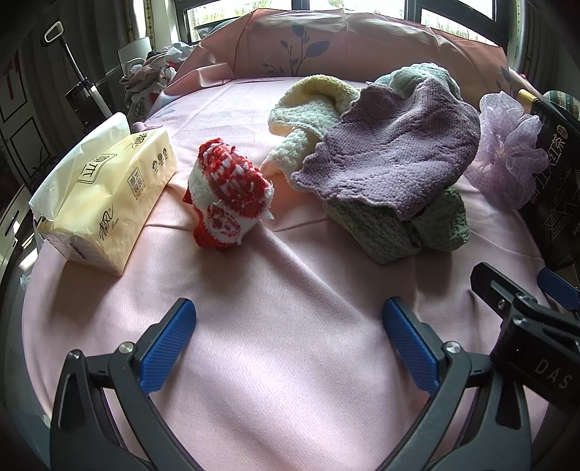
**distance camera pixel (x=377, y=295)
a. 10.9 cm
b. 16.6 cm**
a

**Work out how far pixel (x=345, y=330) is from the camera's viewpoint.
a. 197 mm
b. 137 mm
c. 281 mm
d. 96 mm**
d

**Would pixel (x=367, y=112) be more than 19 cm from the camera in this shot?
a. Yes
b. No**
b

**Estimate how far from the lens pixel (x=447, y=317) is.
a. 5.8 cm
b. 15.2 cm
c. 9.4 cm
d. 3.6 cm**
c

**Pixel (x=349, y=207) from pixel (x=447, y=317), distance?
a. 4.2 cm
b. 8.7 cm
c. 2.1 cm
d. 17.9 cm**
b

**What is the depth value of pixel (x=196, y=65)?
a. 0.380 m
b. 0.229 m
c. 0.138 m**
a

